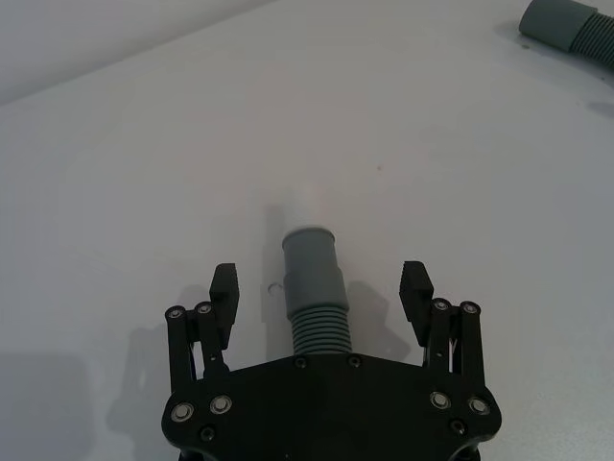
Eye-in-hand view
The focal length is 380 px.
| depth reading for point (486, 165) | 8.7in |
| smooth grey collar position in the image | (312, 260) |
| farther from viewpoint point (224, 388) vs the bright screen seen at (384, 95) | not visible |
